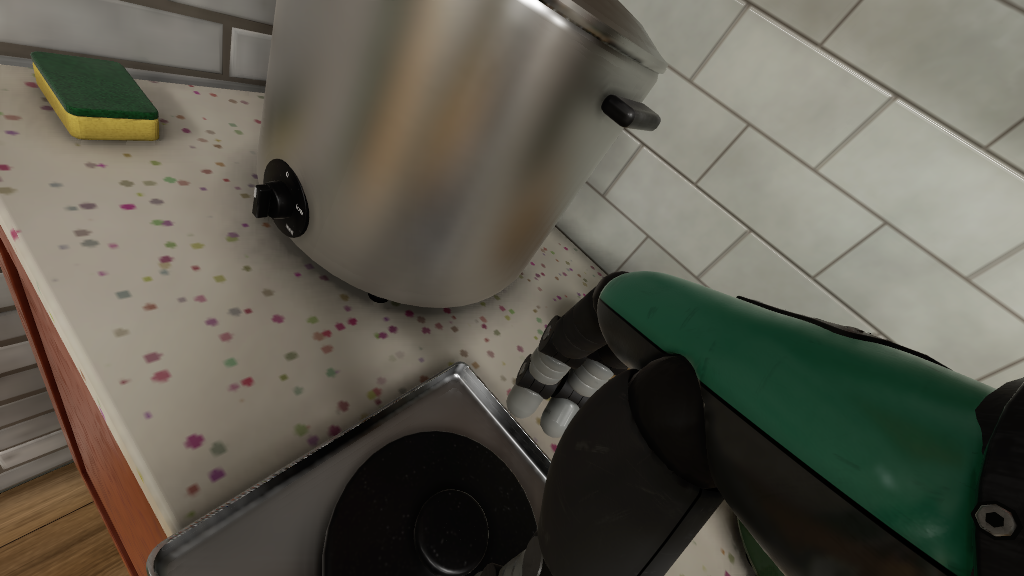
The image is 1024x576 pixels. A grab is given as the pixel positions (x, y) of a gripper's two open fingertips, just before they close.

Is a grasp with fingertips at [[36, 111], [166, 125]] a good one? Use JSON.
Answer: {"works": true}

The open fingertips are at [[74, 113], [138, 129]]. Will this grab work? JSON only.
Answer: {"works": false, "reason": "too_narrow"}

